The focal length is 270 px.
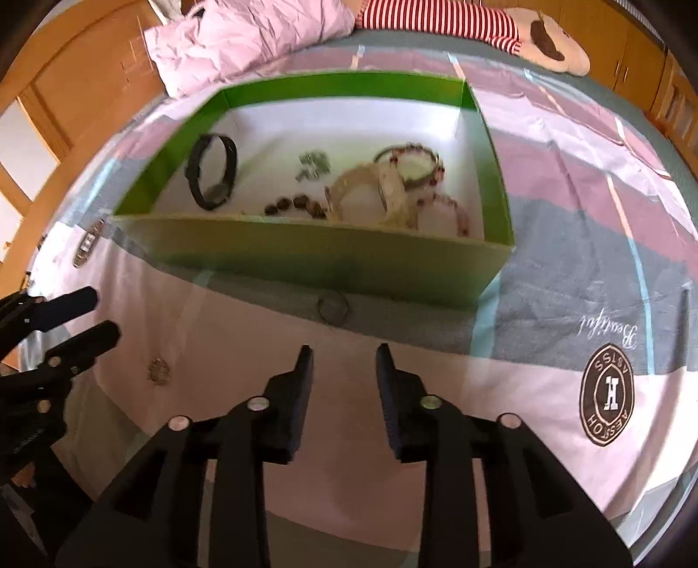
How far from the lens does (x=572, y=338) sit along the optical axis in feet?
0.470

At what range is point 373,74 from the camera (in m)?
0.203

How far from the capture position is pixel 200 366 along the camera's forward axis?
167 millimetres

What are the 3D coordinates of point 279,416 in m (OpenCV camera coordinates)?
(-0.021, 0.042, 0.077)

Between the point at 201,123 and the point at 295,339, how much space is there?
25.3cm

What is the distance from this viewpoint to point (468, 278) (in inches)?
5.20

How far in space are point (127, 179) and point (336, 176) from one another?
36.2 centimetres

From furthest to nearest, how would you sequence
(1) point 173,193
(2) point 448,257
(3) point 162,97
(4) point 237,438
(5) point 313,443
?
(3) point 162,97, (1) point 173,193, (5) point 313,443, (2) point 448,257, (4) point 237,438

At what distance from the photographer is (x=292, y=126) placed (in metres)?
0.277

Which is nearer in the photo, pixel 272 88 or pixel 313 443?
pixel 313 443

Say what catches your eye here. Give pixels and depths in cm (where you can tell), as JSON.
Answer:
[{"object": "small pale ring", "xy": [159, 372]}, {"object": "dark ring", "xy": [333, 308]}, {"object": "small green trinket", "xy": [313, 166], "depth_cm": 23.6}, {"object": "dark bead bracelet", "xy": [296, 205]}, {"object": "black watch", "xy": [214, 171], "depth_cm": 26.1}, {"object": "green box", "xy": [305, 258], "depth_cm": 14.9}]

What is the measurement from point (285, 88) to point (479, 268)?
267 mm

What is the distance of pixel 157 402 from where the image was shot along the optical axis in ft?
0.511

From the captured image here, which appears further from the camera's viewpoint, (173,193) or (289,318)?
(173,193)

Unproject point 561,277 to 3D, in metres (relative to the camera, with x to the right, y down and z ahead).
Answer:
(0.174, -0.006, 0.164)

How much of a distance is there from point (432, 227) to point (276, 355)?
0.476 feet

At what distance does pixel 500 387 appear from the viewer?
0.459 ft

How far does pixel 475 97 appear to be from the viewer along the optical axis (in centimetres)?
16.5
